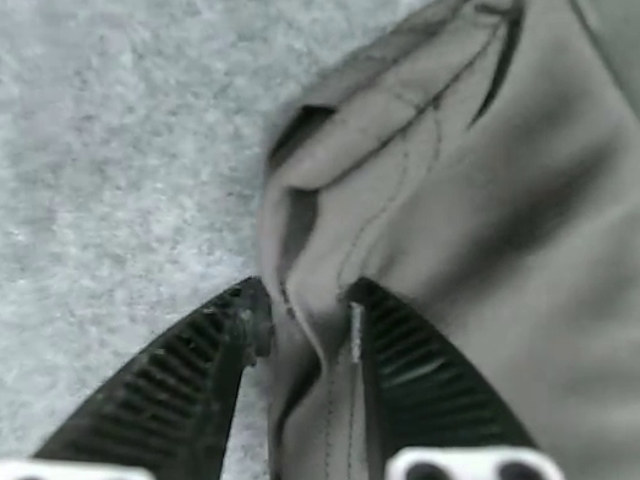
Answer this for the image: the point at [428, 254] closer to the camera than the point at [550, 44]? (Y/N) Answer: N.
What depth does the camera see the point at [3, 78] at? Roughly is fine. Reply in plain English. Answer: The estimated depth of the point at [3, 78] from the camera is 100 mm.
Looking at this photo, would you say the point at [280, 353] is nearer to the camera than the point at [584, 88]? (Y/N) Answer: N.
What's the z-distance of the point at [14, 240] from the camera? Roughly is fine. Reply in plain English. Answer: The camera depth at the point at [14, 240] is 119 mm.
